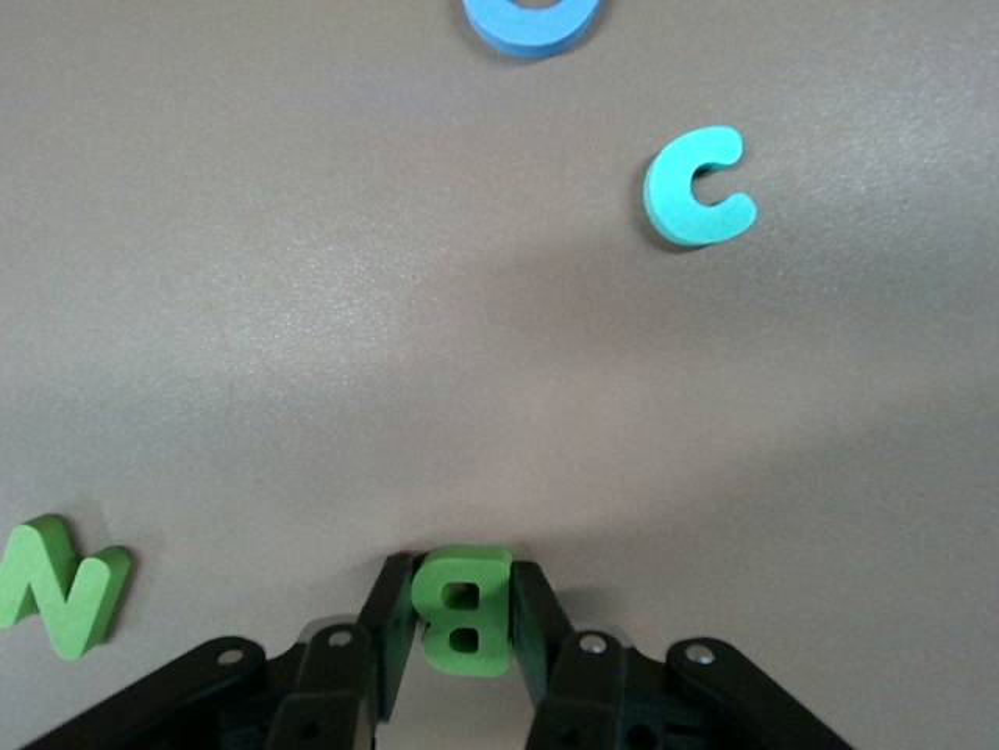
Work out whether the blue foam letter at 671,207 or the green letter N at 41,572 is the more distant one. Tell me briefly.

Probably the green letter N.

